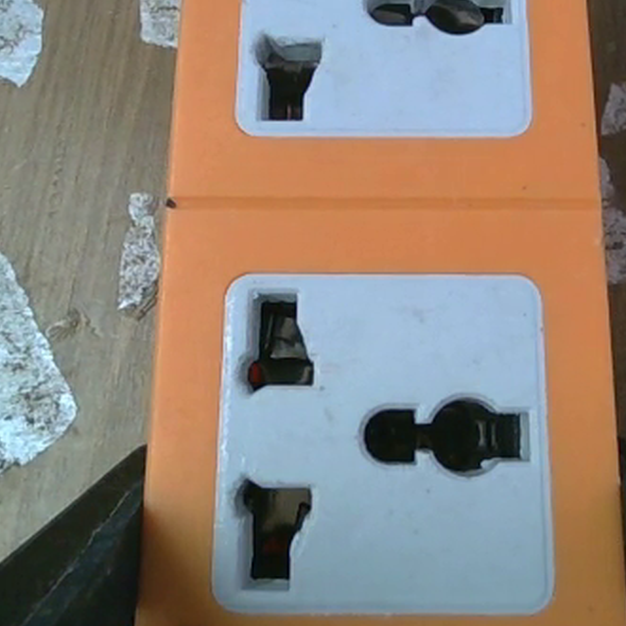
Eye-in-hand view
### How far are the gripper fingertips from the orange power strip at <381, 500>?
2.1cm

